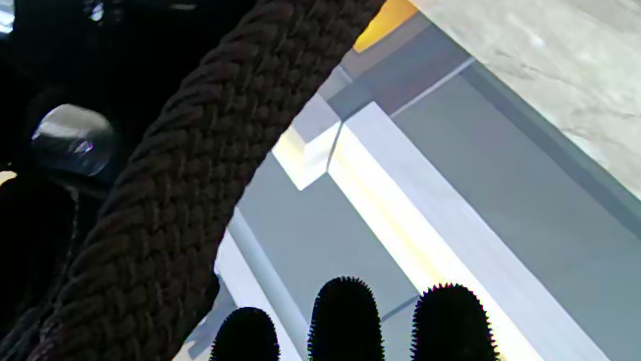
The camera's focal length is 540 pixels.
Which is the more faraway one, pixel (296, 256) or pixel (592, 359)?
Probably pixel (296, 256).

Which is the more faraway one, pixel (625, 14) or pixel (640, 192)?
Probably pixel (640, 192).

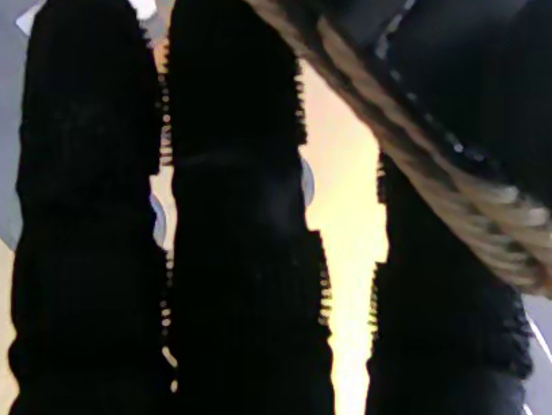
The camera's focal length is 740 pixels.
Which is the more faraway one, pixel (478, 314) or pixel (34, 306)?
Probably pixel (478, 314).

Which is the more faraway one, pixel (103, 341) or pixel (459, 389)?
Probably pixel (459, 389).

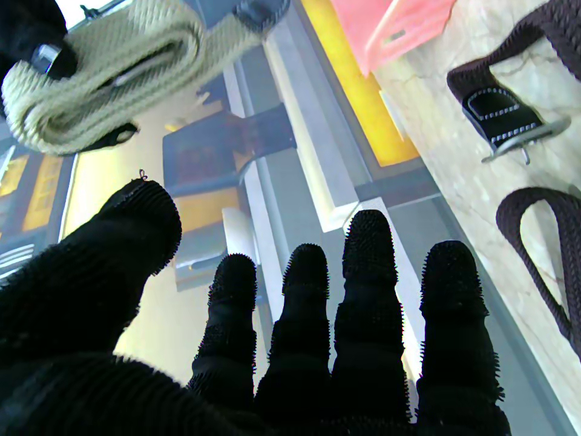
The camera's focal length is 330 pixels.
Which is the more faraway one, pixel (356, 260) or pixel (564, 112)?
Probably pixel (564, 112).

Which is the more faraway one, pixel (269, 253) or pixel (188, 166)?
Probably pixel (188, 166).

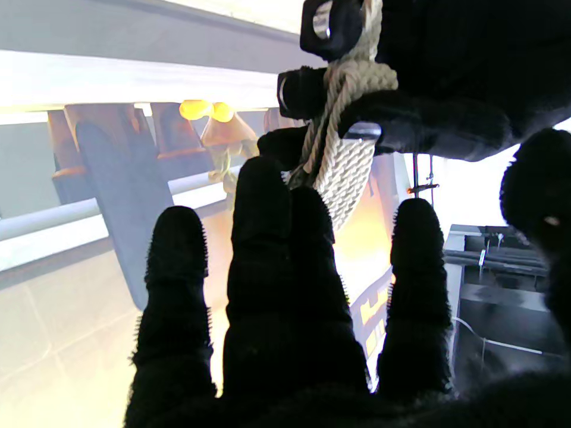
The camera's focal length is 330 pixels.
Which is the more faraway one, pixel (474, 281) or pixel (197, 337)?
Probably pixel (474, 281).

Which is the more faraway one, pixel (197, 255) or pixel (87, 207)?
Probably pixel (87, 207).

